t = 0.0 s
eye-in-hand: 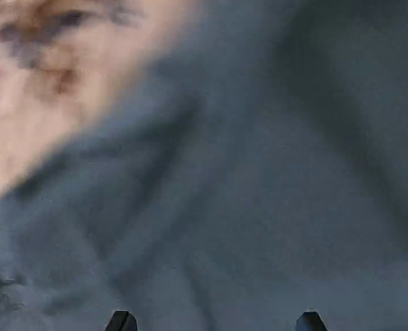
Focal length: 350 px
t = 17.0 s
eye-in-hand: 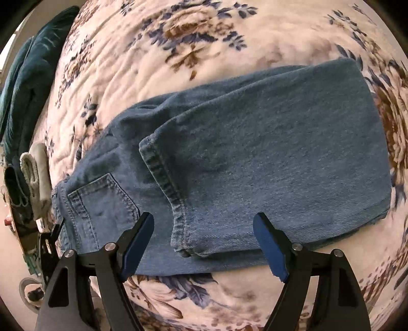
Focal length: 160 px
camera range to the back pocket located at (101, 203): 19.7 cm.
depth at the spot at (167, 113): 14.7 cm.
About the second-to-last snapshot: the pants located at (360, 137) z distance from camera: 12.3 cm.
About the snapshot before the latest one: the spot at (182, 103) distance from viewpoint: 15.8 cm.
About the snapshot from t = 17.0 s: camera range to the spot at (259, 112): 12.7 cm.
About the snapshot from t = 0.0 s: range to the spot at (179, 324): 15.2 cm.
